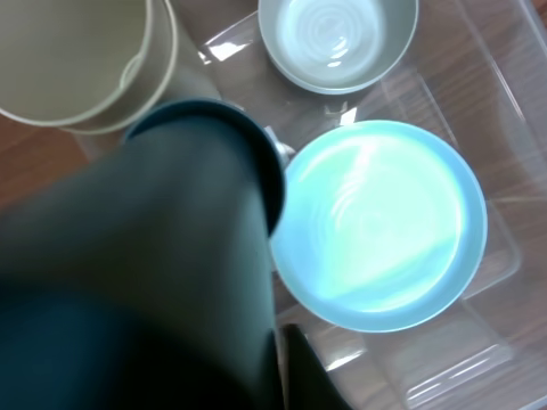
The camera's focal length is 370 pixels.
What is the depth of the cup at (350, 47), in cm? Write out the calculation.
Actual span ≈ 11.1 cm
Edge pixels: (267, 47), (407, 47)
Apparent span = 407 − 267 = 140 px
Depth = focal length × actual span ÷ apparent span = 370 × 11.1 ÷ 140 = 29.3 cm
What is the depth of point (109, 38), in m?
0.228
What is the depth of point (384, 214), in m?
0.341
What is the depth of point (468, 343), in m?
0.297
